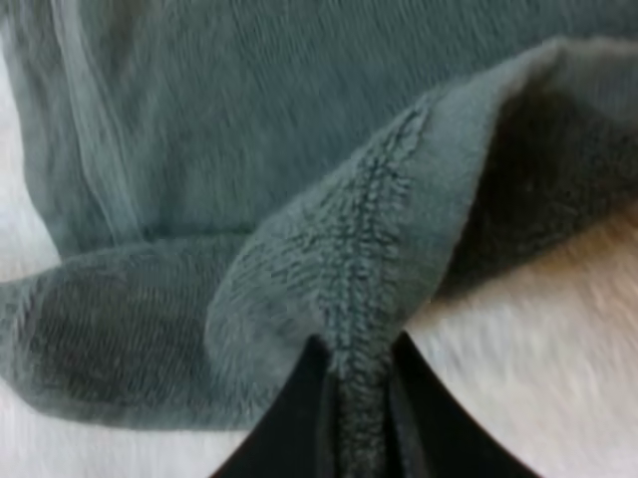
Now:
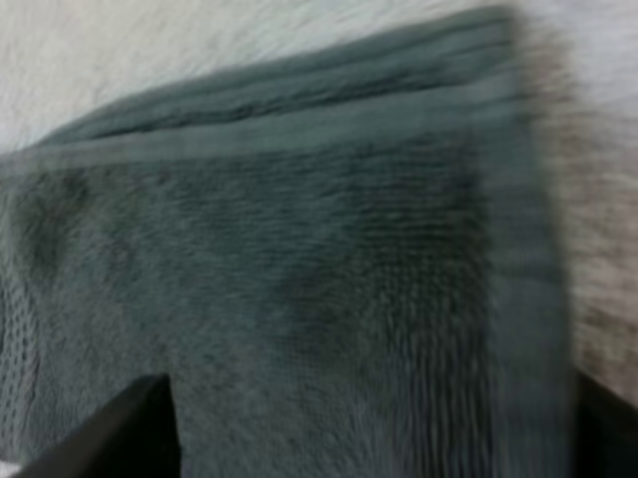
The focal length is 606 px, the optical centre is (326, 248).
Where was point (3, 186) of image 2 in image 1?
out of view
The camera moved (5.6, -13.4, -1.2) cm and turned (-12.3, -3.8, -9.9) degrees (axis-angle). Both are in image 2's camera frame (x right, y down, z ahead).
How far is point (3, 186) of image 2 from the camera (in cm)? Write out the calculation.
Same point in image 1: out of view, so can't triangulate
Estimated depth ≈ 19.8 cm
